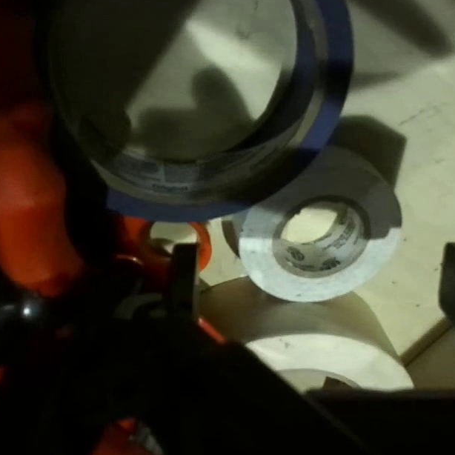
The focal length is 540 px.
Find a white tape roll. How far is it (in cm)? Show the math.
Position in the image: (312, 285)
Opposite edges: (254, 283), (389, 183)
Apparent size = sqrt((389 - 254)**2 + (283 - 183)**2) = 168 px
Real size ~ 6.1 cm
Depth = focal length * real size / apparent size = 540 * 6.1 / 168 = 19.6 cm
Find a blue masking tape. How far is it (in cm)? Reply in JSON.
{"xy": [334, 81], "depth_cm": 16.2}
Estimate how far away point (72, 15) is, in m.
0.16
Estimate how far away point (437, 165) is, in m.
0.21
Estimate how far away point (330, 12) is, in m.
0.15
